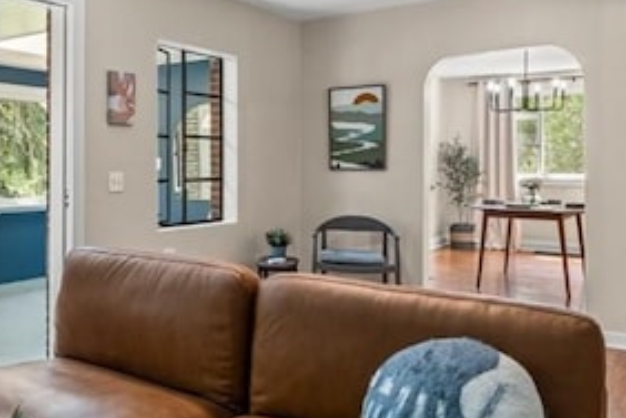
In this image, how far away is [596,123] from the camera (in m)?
4.86

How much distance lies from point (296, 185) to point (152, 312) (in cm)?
378

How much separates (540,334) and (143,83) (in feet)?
10.2

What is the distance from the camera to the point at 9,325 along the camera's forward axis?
4805mm

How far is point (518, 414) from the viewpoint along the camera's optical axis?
1583 mm

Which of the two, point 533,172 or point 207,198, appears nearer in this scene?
point 207,198

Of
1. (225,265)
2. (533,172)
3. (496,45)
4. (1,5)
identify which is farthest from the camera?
(533,172)

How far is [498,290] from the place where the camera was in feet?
21.4

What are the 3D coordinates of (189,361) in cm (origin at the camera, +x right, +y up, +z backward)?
(-42, -51, -215)

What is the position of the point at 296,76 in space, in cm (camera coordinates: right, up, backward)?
(-18, 122, -591)

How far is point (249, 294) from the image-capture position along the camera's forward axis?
85.3 inches

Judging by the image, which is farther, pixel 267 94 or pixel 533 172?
pixel 533 172

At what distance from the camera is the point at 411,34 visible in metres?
5.49

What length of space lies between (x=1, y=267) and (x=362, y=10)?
4.37m

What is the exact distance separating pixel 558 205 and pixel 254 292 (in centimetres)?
570

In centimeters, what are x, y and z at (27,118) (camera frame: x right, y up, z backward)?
(-315, 99, -659)

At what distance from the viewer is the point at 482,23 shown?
522cm

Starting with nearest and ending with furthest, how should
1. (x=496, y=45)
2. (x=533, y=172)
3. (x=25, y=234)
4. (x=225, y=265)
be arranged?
(x=225, y=265) < (x=496, y=45) < (x=25, y=234) < (x=533, y=172)

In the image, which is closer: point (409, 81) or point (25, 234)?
point (409, 81)

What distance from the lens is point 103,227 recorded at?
12.7 feet

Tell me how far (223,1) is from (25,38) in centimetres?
221

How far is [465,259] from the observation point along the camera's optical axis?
881cm

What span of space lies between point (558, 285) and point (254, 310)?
536 centimetres
